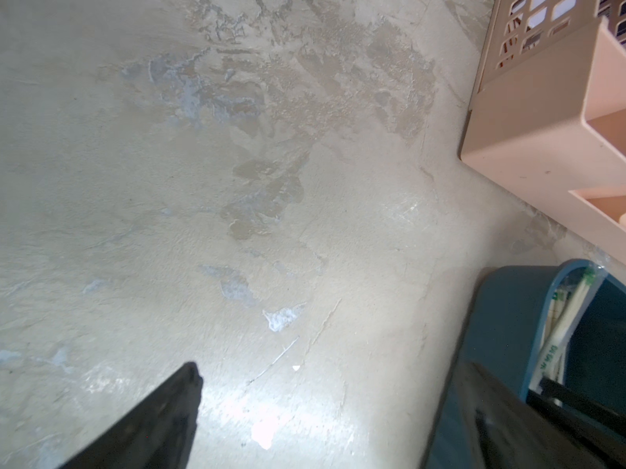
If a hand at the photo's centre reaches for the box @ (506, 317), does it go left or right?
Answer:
right
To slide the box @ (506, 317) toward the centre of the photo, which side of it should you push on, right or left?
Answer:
right
